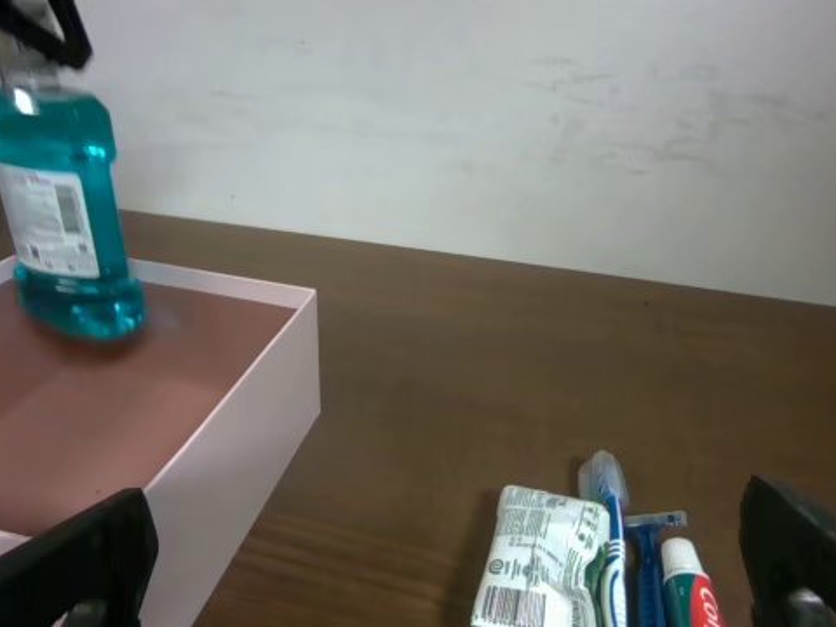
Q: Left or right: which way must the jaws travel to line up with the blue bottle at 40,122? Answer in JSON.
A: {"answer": "left"}
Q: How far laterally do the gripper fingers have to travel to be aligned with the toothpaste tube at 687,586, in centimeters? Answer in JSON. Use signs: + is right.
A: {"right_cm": 11.9}
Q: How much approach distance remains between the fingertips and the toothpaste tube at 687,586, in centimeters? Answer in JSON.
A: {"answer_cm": 11.0}
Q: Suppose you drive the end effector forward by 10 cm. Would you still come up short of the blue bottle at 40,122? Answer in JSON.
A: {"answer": true}
